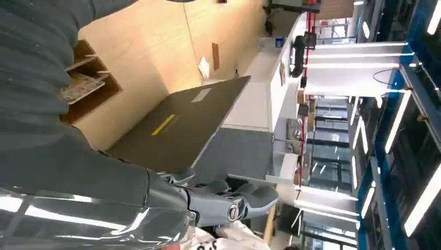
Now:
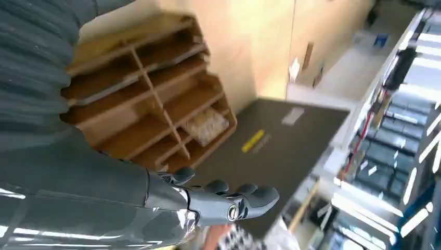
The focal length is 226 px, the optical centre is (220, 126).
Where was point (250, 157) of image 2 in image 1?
[160, 138]
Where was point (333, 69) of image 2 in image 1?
[249, 72]
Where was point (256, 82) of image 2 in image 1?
[163, 78]
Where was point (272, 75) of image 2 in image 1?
[182, 73]
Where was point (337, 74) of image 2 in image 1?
[252, 75]
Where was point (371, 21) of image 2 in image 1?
[270, 31]
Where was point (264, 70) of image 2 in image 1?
[170, 66]
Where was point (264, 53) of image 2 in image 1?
[164, 49]
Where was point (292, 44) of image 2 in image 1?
[193, 43]
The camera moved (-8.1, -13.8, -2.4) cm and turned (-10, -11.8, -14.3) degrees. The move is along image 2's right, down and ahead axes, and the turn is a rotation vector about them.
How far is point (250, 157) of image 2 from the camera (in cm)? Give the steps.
Same point in image 1: (160, 138)
Lens distortion: small
With the camera's turn undone = (160, 138) rotated by (10, 11.8, 14.3) degrees = (211, 90)
Parallax in y = 90 - 157 = -67 px
Pixels from centre = 90 - 126 = -36 px
Depth = (focal length * move down - pixels from centre * move ahead) / parallax = (226 * (-13.8) - (-36) * (-2.4)) / (-67) = (-3118.8 - 86.4) / (-67) = -3205.2 / (-67) = 47.8 cm
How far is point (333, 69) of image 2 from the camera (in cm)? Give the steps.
Same point in image 1: (249, 72)
Lens distortion: small
With the camera's turn undone = (249, 72) rotated by (10, 11.8, 14.3) degrees = (321, 40)
Parallax in y = 40 - 69 = -29 px
Pixels from centre = 40 - 126 = -86 px
Depth = (focal length * move down - pixels from centre * move ahead) / parallax = (226 * (-13.8) - (-86) * (-2.4)) / (-29) = (-3118.8 - 206.4) / (-29) = -3325.2 / (-29) = 114.7 cm
